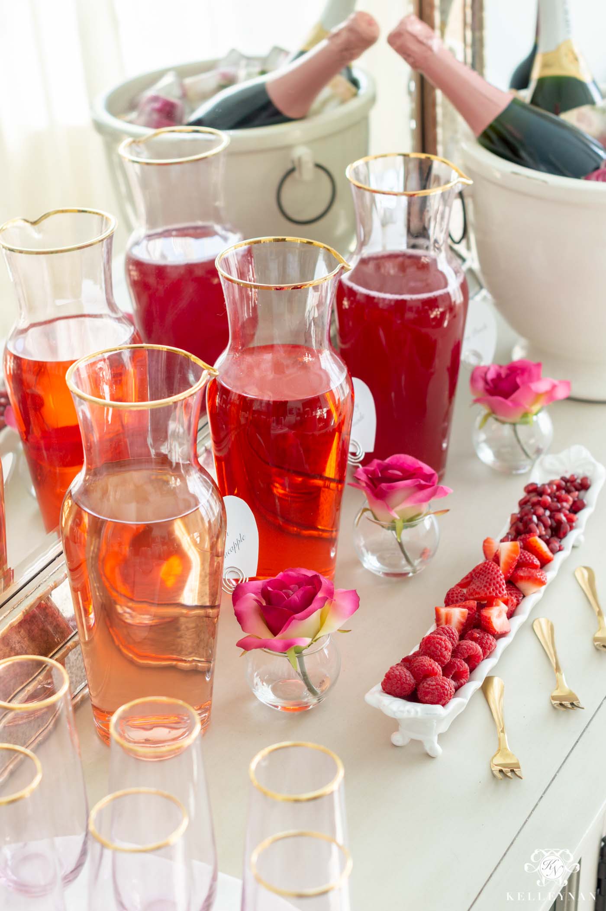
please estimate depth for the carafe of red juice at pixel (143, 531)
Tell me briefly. About 938 millimeters from the camera.
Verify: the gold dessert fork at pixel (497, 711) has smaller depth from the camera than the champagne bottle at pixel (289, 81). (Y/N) Y.
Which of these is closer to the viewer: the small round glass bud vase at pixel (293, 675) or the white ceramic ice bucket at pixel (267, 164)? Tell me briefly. Looks like the small round glass bud vase.
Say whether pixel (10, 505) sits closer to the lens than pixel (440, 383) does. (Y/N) Y.
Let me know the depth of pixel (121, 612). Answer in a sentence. It's about 956 millimeters away.
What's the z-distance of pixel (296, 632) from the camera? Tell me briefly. About 991 millimeters from the camera.
